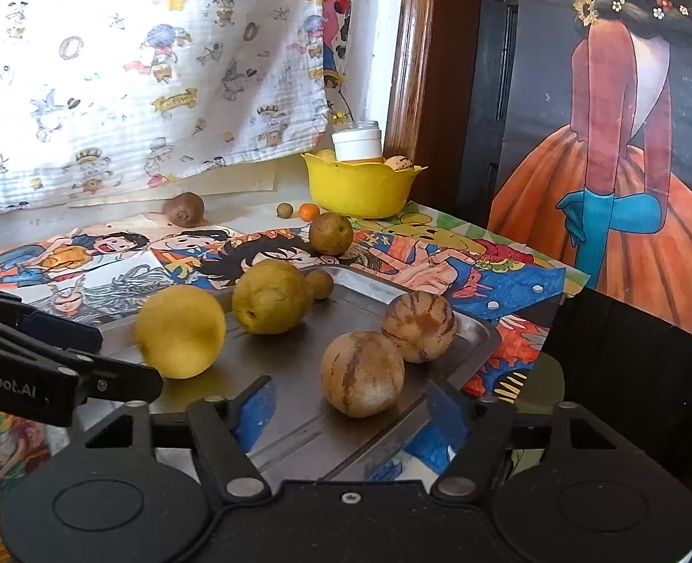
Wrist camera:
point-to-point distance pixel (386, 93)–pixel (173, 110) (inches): 17.9
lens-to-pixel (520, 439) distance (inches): 3.1
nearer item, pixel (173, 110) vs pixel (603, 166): pixel (173, 110)
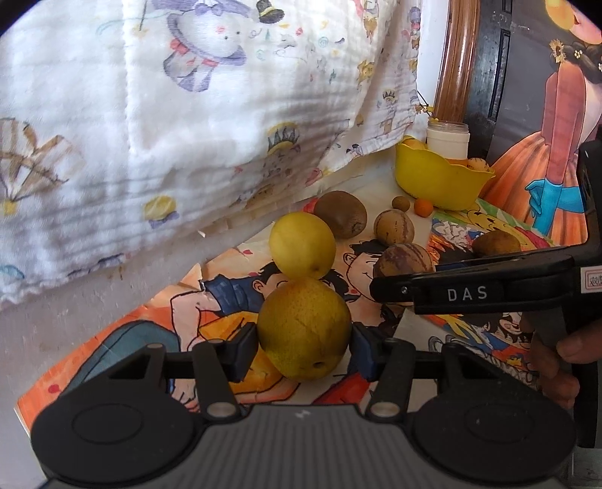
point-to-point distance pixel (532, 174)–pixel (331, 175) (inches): 29.0
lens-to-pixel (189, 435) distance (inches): 1.9
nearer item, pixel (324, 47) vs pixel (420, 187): pixel (324, 47)
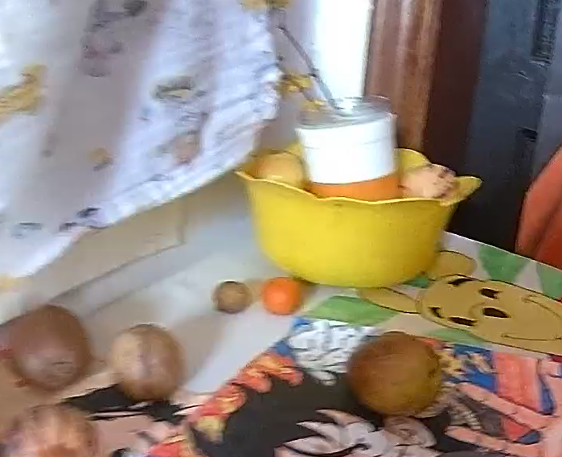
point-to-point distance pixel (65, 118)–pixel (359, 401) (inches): 10.7
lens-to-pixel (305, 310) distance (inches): 19.4
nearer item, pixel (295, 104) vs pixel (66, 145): pixel (66, 145)
